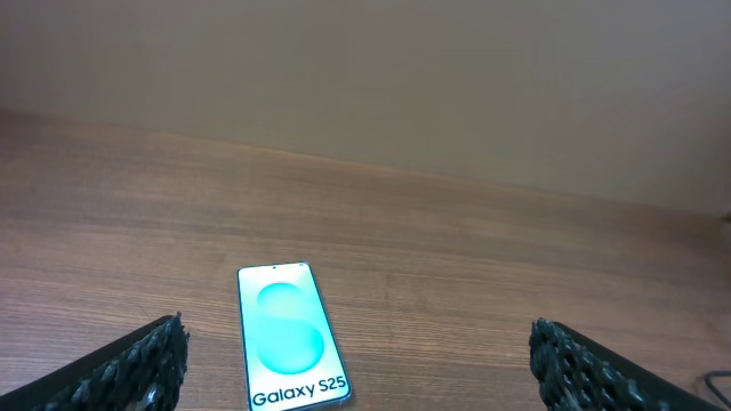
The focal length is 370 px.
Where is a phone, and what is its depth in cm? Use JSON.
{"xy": [298, 380], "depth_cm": 25.9}
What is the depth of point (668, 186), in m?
0.689
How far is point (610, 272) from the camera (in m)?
0.475
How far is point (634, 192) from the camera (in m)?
0.692
